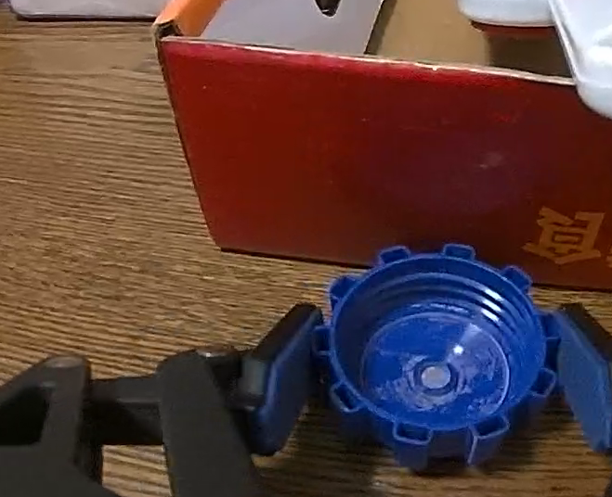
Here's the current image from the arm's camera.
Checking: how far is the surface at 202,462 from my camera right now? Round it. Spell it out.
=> Eight centimetres.
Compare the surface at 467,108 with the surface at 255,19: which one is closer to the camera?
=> The surface at 467,108.
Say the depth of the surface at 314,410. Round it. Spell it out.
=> Sixteen centimetres.
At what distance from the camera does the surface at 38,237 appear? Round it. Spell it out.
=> Twenty-one centimetres.
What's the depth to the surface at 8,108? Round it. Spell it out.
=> Twenty-six centimetres.
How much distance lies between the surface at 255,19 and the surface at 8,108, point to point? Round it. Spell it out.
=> Fourteen centimetres.
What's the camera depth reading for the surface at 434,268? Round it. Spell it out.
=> Sixteen centimetres.
